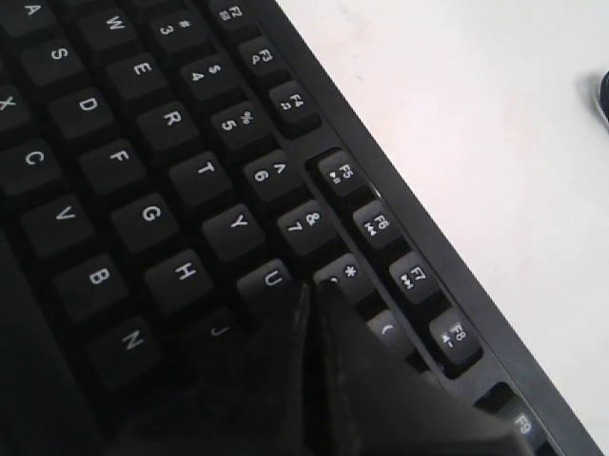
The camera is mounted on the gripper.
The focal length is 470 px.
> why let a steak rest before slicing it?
Resting helps the meat hold on to its juices, so less runs out when you cut it.
> What's the range from the camera to the surface at x=133, y=256? [inches] Digits only.
4.9
> If I'm looking through this camera, how far away is the surface at x=471, y=115? [inches] Digits only.
7.9
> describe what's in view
A black keyboard with white lettering lies at an angle on a pale surface, with a dark, blurry shape covering part of it at the bottom and a dark object just visible at the right edge.
> Say which is nearer to the lens: the surface at x=315, y=344 or the keyboard seen at x=144, y=171.
surface at x=315, y=344
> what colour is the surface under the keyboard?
White, slightly pinkish
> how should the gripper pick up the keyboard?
Grip it by the outer frame and avoid pressing down on the keys.
> Judging from the image, how far is the surface at x=583, y=111 from the keyboard seen at x=144, y=171? [inches] Digits only.
7.6
